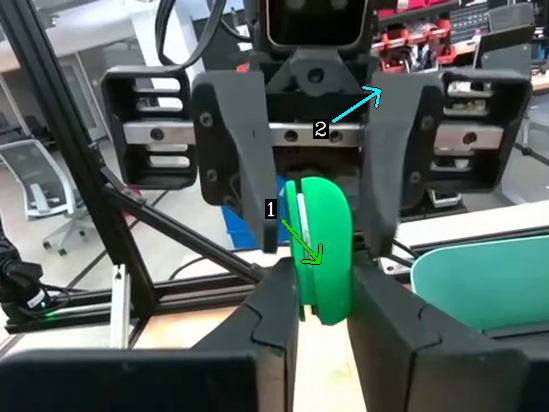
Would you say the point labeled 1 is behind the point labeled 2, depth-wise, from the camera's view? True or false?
false
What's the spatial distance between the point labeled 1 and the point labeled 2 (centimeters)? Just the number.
8.3
